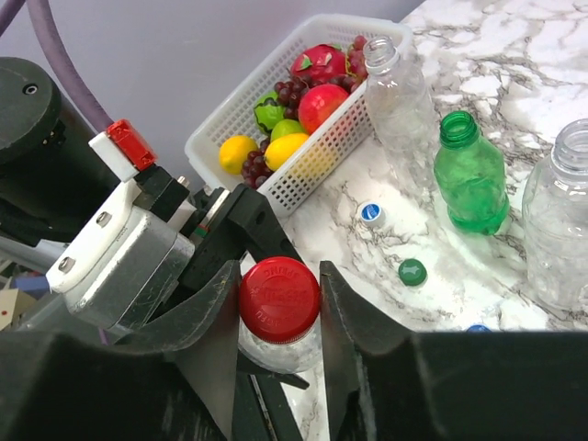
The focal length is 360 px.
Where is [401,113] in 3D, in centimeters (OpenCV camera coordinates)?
(10.3, -10.7, 35.4)

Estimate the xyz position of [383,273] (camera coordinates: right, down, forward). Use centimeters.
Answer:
(10.6, 6.2, 43.8)

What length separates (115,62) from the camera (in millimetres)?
581

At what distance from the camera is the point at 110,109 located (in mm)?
620

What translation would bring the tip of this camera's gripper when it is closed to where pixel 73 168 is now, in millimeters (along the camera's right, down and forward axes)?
(-104, -46, 26)

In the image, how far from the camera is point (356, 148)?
0.571 metres

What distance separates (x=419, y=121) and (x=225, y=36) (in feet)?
1.379

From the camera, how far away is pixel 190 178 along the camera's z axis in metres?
0.757

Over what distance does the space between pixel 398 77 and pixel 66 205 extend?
0.292 metres

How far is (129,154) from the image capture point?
127mm

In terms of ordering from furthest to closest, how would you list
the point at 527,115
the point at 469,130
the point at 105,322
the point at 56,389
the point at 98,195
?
the point at 527,115
the point at 469,130
the point at 98,195
the point at 105,322
the point at 56,389

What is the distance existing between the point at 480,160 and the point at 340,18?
409mm

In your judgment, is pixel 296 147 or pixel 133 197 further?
pixel 296 147

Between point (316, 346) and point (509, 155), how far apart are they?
0.372 meters

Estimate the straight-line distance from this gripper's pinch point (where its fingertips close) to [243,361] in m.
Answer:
0.088

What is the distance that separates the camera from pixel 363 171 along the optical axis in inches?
21.22

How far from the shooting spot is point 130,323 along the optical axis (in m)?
0.124

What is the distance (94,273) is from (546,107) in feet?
1.710

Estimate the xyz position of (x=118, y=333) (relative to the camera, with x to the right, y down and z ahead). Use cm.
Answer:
(-6.1, 3.8, 12.3)

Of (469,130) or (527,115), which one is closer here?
(469,130)

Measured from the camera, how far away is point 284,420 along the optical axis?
409 mm

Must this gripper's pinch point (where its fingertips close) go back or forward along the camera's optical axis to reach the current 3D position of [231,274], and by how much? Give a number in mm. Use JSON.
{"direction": "back", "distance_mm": 23}

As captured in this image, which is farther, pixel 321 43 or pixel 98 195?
pixel 321 43

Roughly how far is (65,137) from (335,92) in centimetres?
39.1

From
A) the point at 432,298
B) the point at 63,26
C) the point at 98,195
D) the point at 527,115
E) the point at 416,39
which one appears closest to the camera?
the point at 98,195

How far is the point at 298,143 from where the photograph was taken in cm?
49.6

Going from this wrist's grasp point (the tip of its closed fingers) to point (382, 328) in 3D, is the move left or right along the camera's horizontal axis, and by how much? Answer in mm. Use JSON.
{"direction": "right", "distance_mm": 25}
